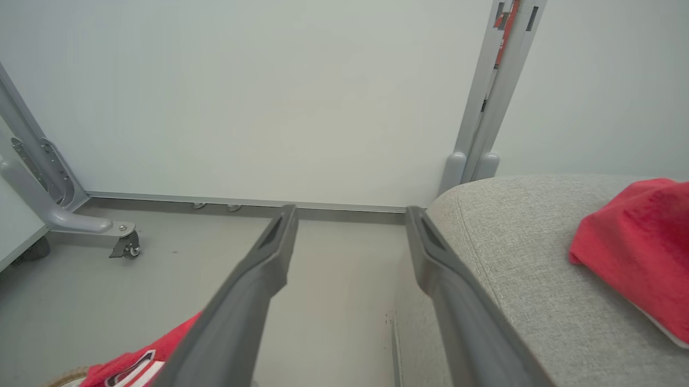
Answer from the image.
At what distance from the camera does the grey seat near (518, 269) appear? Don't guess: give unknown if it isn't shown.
approx. 20.8 cm
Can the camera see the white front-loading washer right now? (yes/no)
no
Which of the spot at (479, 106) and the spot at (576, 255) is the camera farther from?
the spot at (479, 106)
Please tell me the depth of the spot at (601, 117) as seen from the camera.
approx. 51.7 cm
